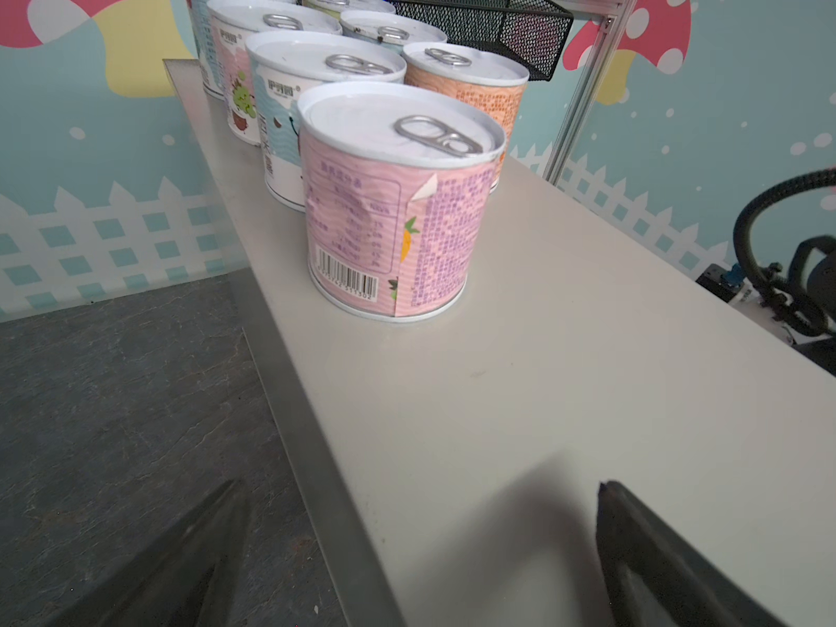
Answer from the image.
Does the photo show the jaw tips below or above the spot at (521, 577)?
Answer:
Above.
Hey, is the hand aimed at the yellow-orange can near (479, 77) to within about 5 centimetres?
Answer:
No.
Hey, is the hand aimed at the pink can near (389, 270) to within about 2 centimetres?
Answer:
No.
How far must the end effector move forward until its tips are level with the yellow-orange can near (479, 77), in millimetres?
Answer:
147 millimetres.
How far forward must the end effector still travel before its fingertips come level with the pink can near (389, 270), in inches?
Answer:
2.2 inches.
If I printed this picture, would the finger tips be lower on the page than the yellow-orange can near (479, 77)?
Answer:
Yes.
